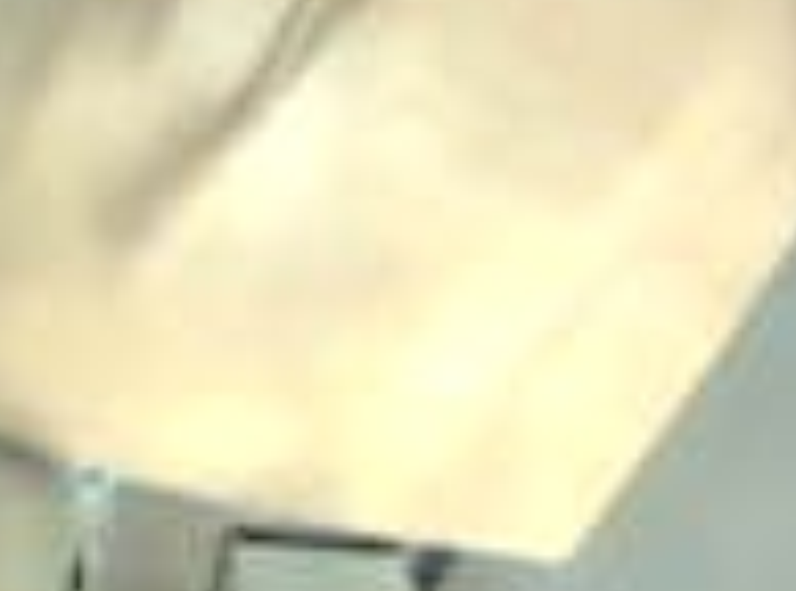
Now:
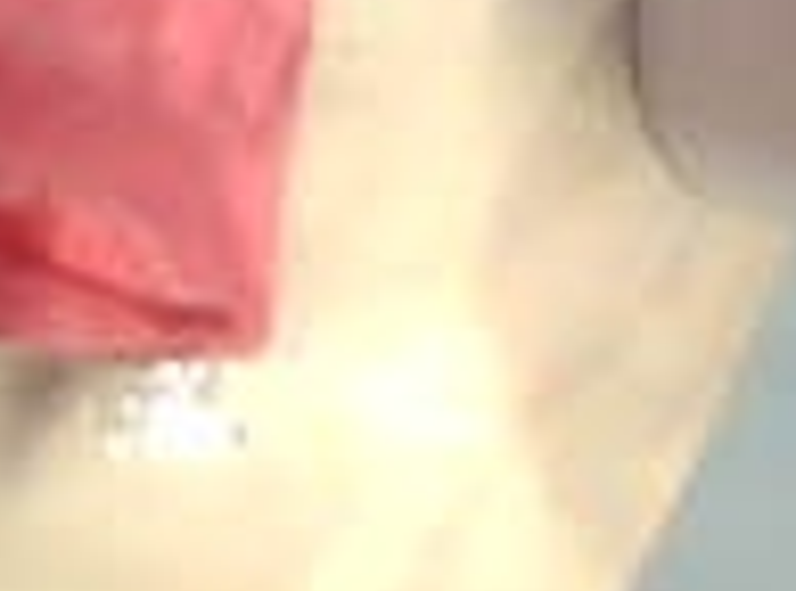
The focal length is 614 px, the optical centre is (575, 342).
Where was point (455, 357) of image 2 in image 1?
out of view
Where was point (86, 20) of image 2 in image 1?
moved
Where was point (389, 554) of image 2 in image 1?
out of view
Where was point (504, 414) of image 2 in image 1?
out of view
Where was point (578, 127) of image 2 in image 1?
out of view
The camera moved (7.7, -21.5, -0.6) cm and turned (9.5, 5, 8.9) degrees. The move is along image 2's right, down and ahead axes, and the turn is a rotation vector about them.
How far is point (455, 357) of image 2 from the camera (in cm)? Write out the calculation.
In image 1: out of view, so can't triangulate
Depth by eye ≈ 26.4 cm
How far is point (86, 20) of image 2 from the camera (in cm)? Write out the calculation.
In image 1: it moved, so can't triangulate
Depth by eye ≈ 8.2 cm
